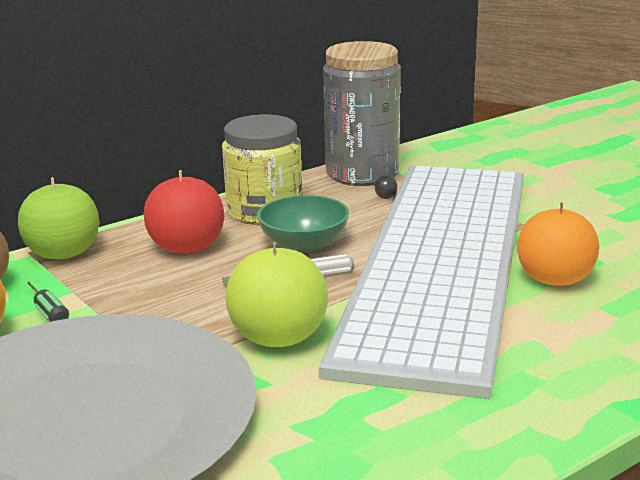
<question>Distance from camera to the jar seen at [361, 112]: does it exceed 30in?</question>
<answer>yes</answer>
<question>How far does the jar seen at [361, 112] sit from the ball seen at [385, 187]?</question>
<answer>Somewhere around 3.4in.</answer>
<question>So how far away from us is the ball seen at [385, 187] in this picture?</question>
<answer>40.3in from the camera.</answer>
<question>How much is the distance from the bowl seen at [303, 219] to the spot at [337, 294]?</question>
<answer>About 5.6in.</answer>
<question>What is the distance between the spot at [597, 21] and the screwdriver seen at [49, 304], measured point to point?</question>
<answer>Straight line: 110.5in.</answer>
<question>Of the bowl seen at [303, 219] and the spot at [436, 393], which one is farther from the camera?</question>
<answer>It's the bowl seen at [303, 219].</answer>
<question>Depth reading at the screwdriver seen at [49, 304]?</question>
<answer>I'd estimate 31.7in.</answer>
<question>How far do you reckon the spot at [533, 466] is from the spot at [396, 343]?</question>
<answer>That's roughly 6.1in.</answer>
